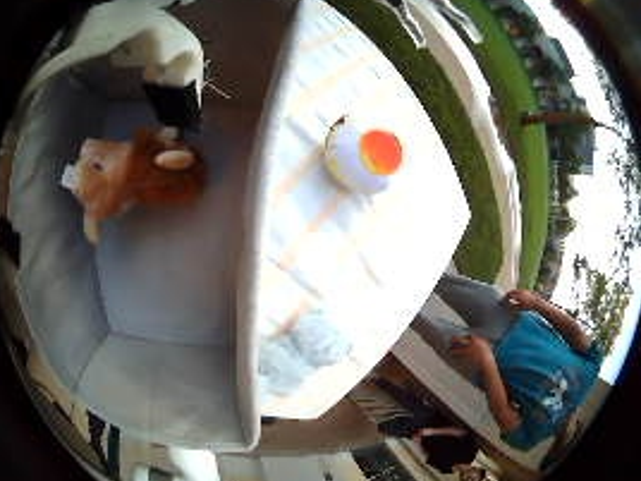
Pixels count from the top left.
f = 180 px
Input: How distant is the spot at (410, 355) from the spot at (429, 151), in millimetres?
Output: Approximately 1838 mm.
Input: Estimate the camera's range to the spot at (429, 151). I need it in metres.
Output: Approximately 0.301 m.
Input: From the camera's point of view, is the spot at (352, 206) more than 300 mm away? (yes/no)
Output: No.
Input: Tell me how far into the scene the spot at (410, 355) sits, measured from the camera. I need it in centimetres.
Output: Approximately 145.1 cm.
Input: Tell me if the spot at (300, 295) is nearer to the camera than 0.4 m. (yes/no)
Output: Yes.
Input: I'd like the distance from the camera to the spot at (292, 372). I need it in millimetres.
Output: Approximately 194 mm.
